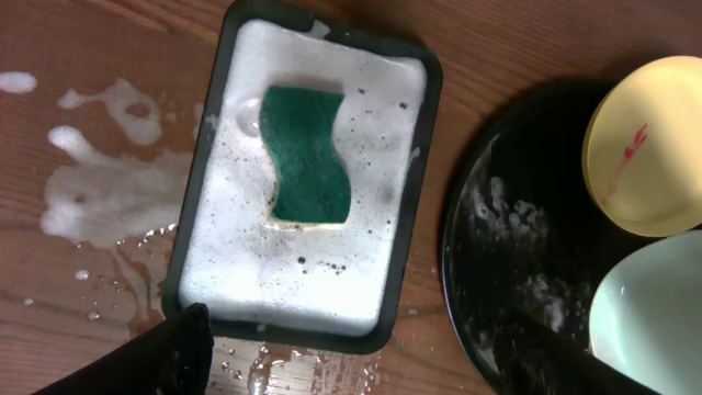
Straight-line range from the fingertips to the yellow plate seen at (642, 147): 424 mm.
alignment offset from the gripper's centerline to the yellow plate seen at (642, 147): Right 306 mm, down 44 mm.
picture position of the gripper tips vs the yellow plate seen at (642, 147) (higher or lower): Lower.
